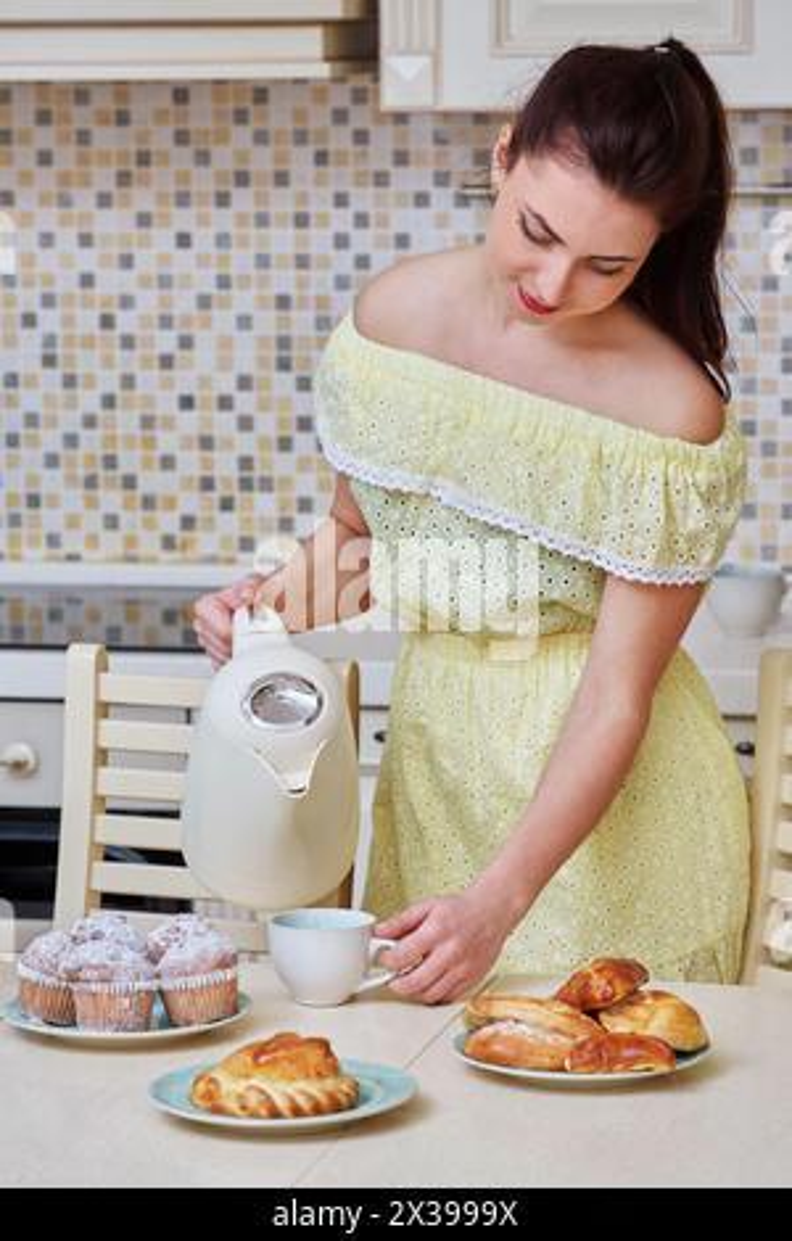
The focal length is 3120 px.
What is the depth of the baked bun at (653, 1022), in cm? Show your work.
Edges: (601, 1012), (705, 1047)
Actual size ≈ 8.5 cm
Size in pixels = √((705 - 601)² + (1047 - 1012)²) = 110 px
Distance from the camera = focal length · actual size / size in pixels = 3120 · 8.5 / 110 = 241.1 cm
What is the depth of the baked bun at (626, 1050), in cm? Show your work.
Edges: (566, 1057), (675, 1056)
Actual size ≈ 8.1 cm
Size in pixels = √((675 - 566)² + (1057 - 1056)²) = 109 px
Distance from the camera = focal length · actual size / size in pixels = 3120 · 8.1 / 109 = 231.9 cm
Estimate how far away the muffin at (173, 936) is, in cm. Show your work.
Edges: (148, 957), (204, 921)
Actual size ≈ 5.3 cm
Size in pixels = √((204 - 148)² + (957 - 921)²) = 67 px
Distance from the camera = focal length · actual size / size in pixels = 3120 · 5.3 / 67 = 246.8 cm
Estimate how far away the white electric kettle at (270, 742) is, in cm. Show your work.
Edges: (273, 612), (247, 908)
Actual size ≈ 24.4 cm
Size in pixels = √((273 - 247)² + (908 - 612)²) = 297 px
Distance from the camera = focal length · actual size / size in pixels = 3120 · 24.4 / 297 = 256.3 cm
